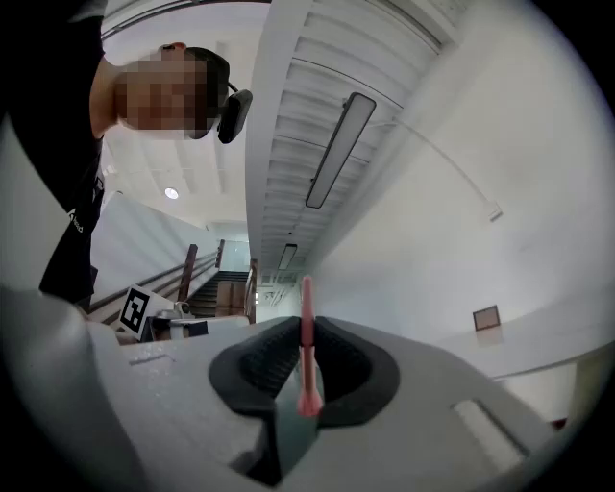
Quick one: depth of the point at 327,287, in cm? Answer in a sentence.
The point at 327,287 sits 264.7 cm from the camera.

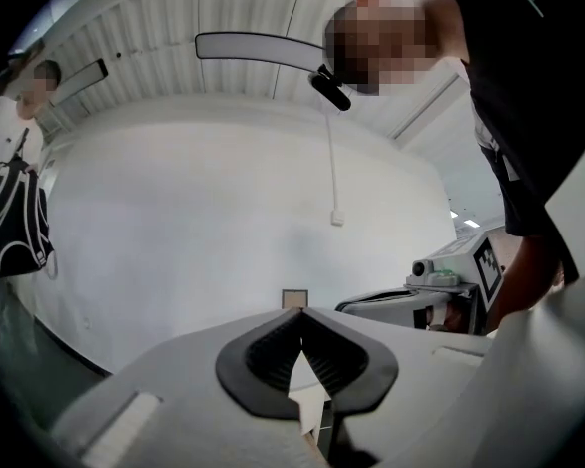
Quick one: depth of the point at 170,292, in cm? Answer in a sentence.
The point at 170,292 sits 71.5 cm from the camera.

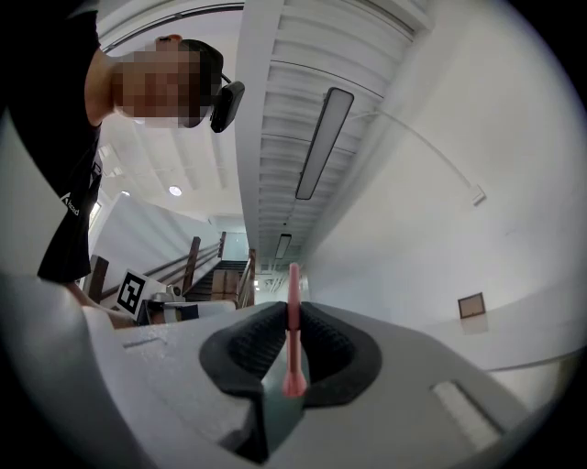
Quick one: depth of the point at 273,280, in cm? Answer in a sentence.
The point at 273,280 sits 536.8 cm from the camera.

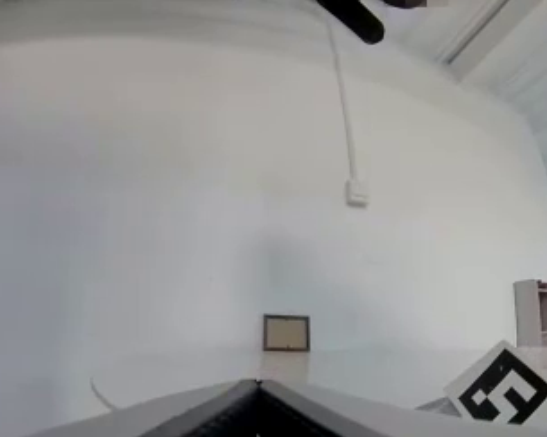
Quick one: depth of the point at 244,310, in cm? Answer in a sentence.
The point at 244,310 sits 83.3 cm from the camera.

